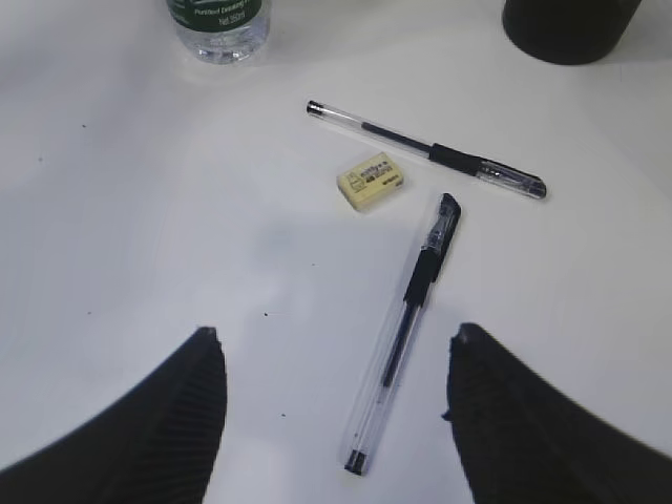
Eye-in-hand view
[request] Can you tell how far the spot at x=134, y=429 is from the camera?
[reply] approximately 76 mm
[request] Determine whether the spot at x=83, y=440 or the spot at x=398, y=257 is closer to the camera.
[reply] the spot at x=83, y=440
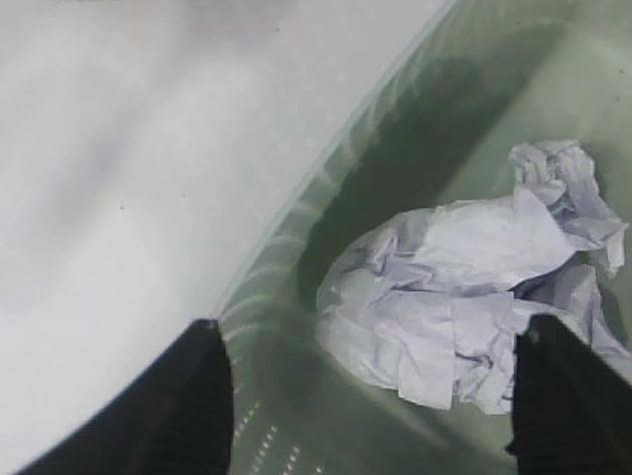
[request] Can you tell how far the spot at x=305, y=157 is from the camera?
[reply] approximately 261 mm
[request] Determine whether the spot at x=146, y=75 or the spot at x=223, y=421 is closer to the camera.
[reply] the spot at x=223, y=421
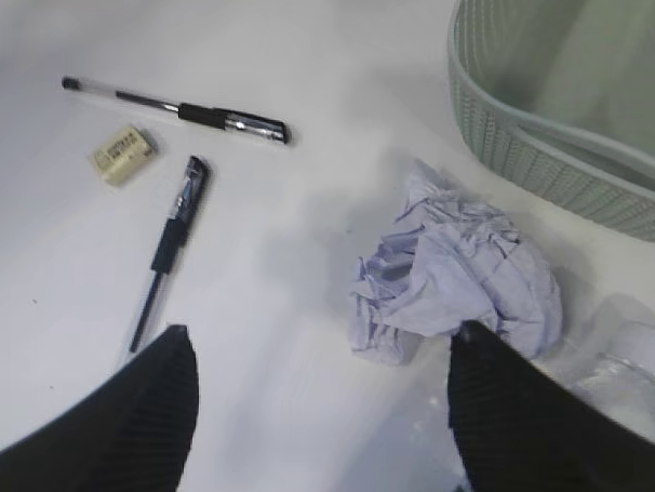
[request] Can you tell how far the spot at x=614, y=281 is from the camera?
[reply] approximately 253 mm
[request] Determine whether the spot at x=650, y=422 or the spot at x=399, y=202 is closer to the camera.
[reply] the spot at x=650, y=422
